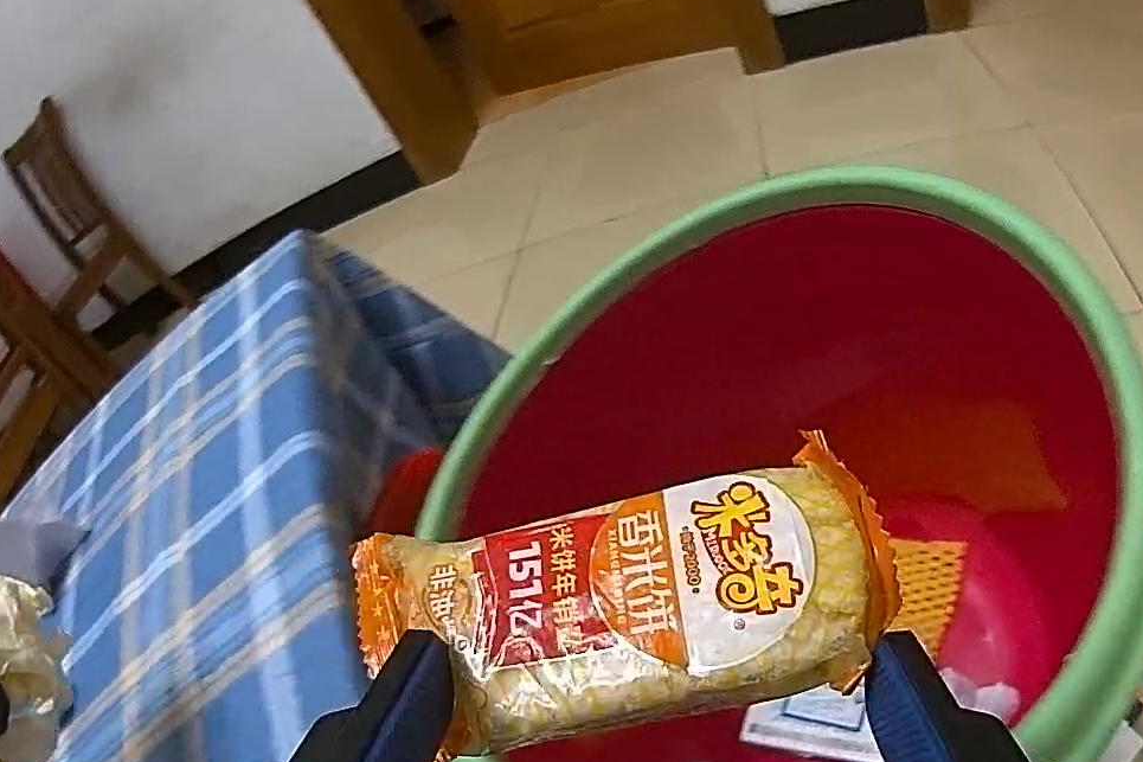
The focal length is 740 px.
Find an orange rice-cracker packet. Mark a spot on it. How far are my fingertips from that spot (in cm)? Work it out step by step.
Where the fingertips would meet: pixel (670, 653), depth ≈ 12.9 cm
Orange rice-cracker packet: pixel (736, 589), depth ≈ 11.4 cm
Ahead = object depth - fingertip depth = 11.4 - 12.9 = -1.5 cm
Right of the fingertips ≈ 1.0 cm
Down from the fingertips ≈ -1.5 cm
Distance = √(ahead² + right² + down²) = √((-1.5)² + 1.0² + (-1.5)²) = 2.3 cm
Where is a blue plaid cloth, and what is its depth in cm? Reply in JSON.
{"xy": [222, 481], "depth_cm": 27.6}
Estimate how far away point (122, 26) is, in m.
1.309
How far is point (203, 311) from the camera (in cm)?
42.2
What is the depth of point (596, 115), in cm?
167.7
